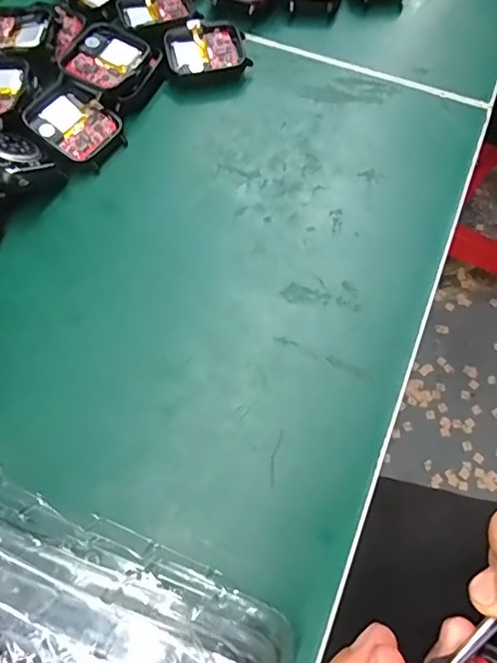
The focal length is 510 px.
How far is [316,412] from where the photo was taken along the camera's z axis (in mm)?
220

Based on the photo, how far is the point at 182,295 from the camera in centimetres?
24.1

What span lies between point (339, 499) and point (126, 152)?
202 mm

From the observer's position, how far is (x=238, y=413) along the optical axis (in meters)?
0.220

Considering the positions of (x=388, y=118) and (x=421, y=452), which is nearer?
(x=388, y=118)

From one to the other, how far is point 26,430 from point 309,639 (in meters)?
0.139

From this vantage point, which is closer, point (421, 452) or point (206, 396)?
point (206, 396)

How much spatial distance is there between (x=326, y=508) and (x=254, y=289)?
0.330 ft

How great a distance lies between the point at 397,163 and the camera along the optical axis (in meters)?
0.268

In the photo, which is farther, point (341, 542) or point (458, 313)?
point (458, 313)

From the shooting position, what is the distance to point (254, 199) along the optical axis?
25.7 cm

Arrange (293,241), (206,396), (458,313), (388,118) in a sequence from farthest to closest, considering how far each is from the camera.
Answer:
(458,313)
(388,118)
(293,241)
(206,396)

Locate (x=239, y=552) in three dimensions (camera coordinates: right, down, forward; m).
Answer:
(-0.003, 0.085, 0.198)

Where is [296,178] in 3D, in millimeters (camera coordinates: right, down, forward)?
(24, -78, 262)

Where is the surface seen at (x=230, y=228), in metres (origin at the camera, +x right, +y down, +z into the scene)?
(-0.009, -0.050, 0.251)

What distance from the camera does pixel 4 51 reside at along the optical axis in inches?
10.58

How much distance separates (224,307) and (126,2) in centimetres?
20.3

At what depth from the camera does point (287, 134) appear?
275mm

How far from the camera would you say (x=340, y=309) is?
23.7 centimetres

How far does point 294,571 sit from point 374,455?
0.056 metres

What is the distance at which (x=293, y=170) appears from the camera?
0.865ft

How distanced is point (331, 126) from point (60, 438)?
207 millimetres

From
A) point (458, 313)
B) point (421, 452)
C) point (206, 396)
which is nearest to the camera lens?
point (206, 396)
